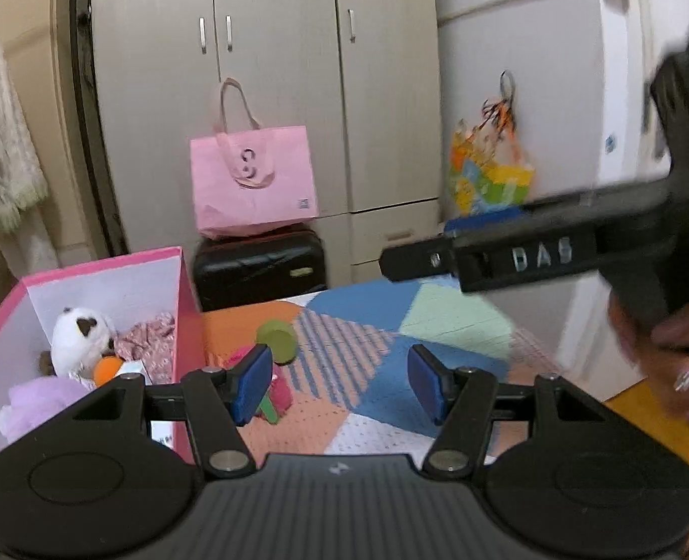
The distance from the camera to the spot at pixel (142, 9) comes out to 70.2cm.
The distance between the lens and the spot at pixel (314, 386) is 34.2cm.
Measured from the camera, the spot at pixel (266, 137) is 93.0cm away.
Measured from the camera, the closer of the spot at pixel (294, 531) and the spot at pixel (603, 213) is the spot at pixel (294, 531).
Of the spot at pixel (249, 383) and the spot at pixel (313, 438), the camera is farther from the spot at pixel (313, 438).
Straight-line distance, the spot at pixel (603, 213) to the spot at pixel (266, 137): 95.2cm.
